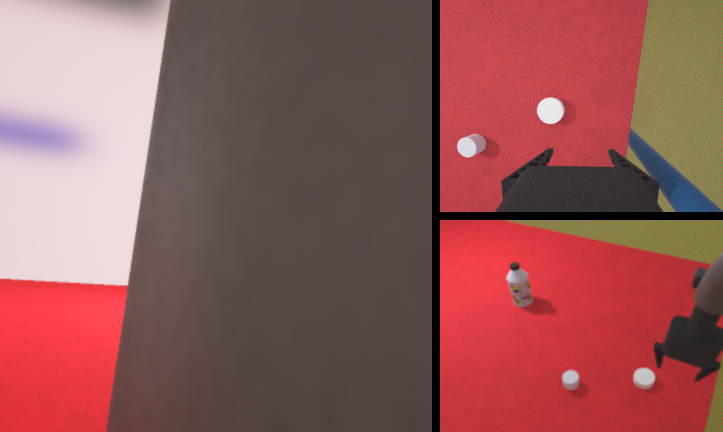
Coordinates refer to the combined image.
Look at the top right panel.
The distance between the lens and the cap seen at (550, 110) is 26.7 centimeters.
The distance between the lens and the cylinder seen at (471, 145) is 27.6 centimeters.
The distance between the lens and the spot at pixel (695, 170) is 118.4 centimeters.
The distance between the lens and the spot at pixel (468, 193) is 31.7 centimeters.
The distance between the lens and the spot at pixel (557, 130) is 28.8 centimeters.
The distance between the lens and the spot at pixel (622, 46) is 26.3 centimeters.
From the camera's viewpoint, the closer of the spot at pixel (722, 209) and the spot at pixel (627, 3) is the spot at pixel (627, 3).
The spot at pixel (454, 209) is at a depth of 32.3 centimeters.
